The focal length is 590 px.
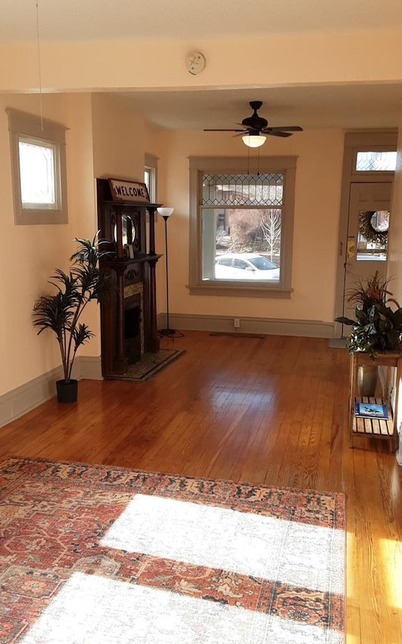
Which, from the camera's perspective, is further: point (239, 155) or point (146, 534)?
point (239, 155)

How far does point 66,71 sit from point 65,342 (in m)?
2.42

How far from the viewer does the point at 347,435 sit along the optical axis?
14.6ft

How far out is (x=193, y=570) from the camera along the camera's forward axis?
9.01 ft

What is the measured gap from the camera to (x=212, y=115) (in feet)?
22.0

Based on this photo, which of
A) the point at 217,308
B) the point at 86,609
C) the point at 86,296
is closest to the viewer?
the point at 86,609

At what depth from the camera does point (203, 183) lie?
26.9 ft

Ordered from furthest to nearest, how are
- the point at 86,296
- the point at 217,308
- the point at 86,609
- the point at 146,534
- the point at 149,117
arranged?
the point at 217,308
the point at 149,117
the point at 86,296
the point at 146,534
the point at 86,609

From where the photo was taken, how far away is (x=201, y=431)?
14.9 feet

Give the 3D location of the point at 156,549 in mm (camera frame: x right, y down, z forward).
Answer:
(-221, 1134, 2911)

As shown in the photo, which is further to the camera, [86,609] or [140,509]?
[140,509]

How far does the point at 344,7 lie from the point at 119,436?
3.15 meters

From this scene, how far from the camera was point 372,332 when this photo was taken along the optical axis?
4.23 metres

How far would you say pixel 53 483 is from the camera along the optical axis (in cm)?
360

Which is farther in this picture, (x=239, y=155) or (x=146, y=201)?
(x=239, y=155)

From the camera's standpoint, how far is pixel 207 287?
835 cm

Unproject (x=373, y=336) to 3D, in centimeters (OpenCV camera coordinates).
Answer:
(123, 11, 418)

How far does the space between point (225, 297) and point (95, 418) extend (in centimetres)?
393

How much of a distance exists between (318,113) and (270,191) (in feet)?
5.34

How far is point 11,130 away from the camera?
4493 millimetres

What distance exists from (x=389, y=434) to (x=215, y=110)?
3969mm

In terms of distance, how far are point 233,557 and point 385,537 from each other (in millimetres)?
829

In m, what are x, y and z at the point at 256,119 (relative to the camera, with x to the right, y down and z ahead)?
(0.56, -2.04, 5.93)
